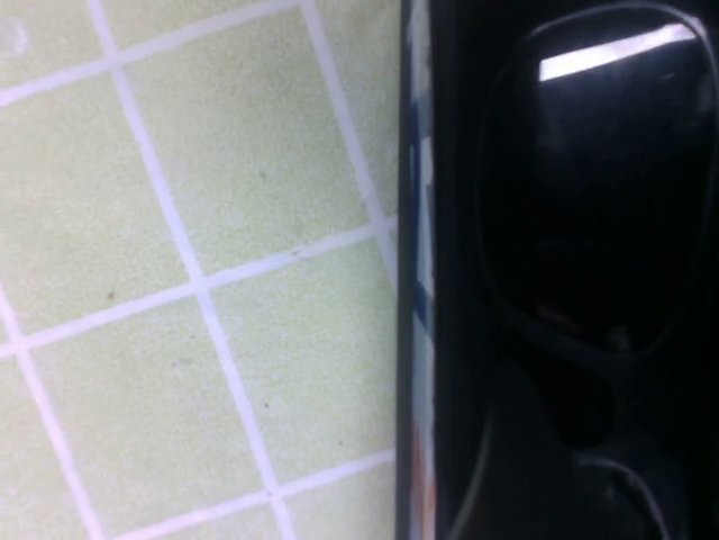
Query: What depth does the camera see the point at (185, 245) at in millimeters? Tell me briefly.
Result: The depth of the point at (185, 245) is 142 mm.
Query: What depth does the camera see the point at (355, 155) at in millimeters? Tell me briefly.
Result: The depth of the point at (355, 155) is 140 mm.
Query: What depth does the camera see the point at (106, 101) at in millimeters? Tell me briefly.
Result: The depth of the point at (106, 101) is 138 mm.
Query: What depth does the camera see the point at (20, 452) at in millimeters? Tell me briefly.
Result: The depth of the point at (20, 452) is 149 mm.
Query: What depth does the camera see the point at (166, 387) at in millimeters? Tell me briefly.
Result: The depth of the point at (166, 387) is 147 mm.
